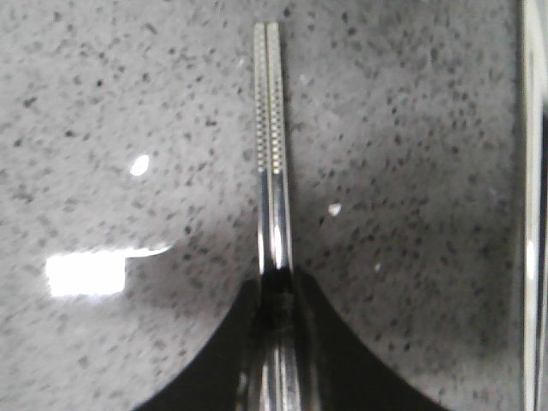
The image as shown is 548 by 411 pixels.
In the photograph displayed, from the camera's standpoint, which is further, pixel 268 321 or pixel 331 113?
pixel 331 113

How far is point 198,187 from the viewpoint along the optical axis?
4.88 inches

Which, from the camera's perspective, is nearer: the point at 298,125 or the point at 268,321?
the point at 268,321

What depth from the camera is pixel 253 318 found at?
92mm

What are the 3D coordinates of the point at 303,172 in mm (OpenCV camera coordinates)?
(9, -7, 122)

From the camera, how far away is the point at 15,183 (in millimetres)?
125

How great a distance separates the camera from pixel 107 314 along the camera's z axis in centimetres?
13.0

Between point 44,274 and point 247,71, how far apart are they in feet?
0.281

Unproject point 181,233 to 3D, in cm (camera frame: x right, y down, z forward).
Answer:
(-2.7, 1.1, 12.6)

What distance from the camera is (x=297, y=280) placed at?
11.3 centimetres

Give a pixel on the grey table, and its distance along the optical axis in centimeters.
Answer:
(128,85), 12.0 centimeters

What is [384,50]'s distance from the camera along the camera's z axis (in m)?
0.117

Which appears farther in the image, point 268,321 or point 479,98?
point 479,98

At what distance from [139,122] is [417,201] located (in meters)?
0.084

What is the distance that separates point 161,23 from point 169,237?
6.1cm

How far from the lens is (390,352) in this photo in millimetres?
130

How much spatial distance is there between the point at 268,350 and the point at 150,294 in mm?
62

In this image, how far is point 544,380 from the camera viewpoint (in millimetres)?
130
